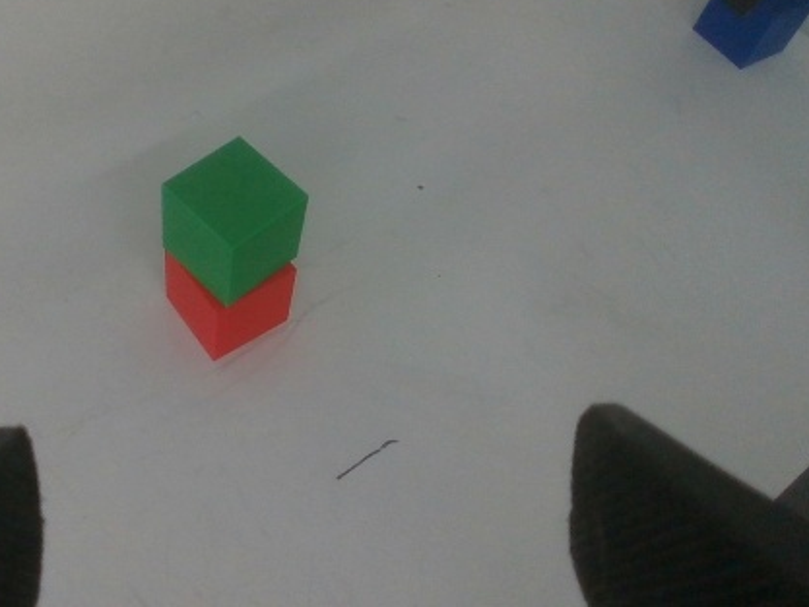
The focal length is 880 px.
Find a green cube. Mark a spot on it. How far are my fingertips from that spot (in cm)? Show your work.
Where the fingertips would meet: pixel (322, 473), depth ≈ 11.9 cm
Green cube: pixel (235, 206), depth ≈ 41.2 cm
Ahead = object depth − fingertip depth = 41.2 − 11.9 = 29.3 cm
Right of the fingertips ≈ -3.1 cm
Down from the fingertips ≈ -5.5 cm
Distance = √(ahead² + right² + down²) = √(29.3² + (-3.1)² + (-5.5)²) = 30.0 cm
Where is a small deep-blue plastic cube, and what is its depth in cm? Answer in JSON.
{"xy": [747, 35], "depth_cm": 64.2}
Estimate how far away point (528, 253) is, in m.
0.544
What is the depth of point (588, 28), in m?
0.674
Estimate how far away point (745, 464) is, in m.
0.470
